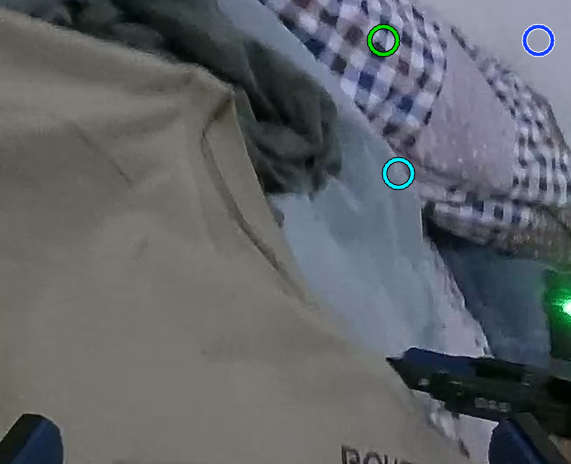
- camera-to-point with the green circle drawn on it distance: 71 cm
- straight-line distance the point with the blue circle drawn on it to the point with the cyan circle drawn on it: 99 cm
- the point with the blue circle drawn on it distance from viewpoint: 125 cm
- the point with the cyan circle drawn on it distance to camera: 56 cm
